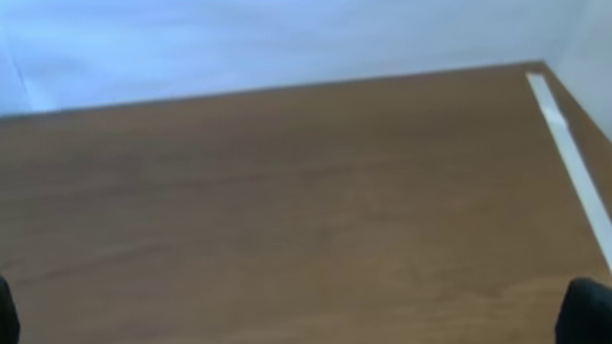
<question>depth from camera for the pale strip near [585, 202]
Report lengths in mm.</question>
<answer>719 mm.</answer>
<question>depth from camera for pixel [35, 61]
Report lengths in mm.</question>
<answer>749 mm.</answer>
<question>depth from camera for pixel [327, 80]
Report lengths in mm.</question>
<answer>871 mm.</answer>
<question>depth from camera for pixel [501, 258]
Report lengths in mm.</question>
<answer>657 mm.</answer>
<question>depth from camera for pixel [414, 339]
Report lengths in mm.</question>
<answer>585 mm.</answer>
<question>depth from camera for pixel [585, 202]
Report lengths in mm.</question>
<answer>719 mm.</answer>
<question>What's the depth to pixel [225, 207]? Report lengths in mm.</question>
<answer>693 mm.</answer>
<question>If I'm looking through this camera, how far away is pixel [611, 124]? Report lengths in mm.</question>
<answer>1107 mm.</answer>
